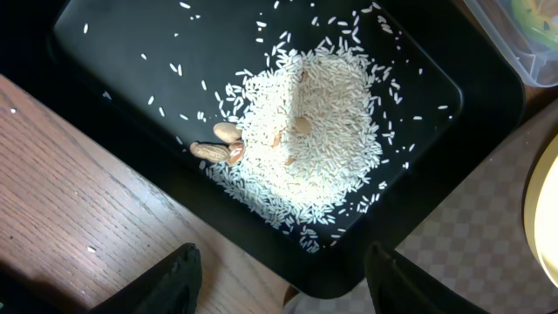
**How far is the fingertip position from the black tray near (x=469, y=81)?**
18.1 cm

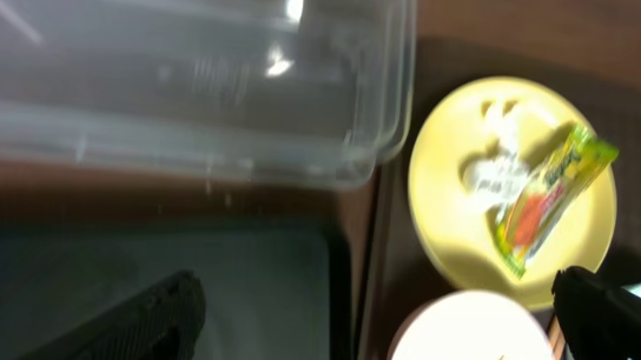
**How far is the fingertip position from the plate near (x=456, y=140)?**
24.0 cm

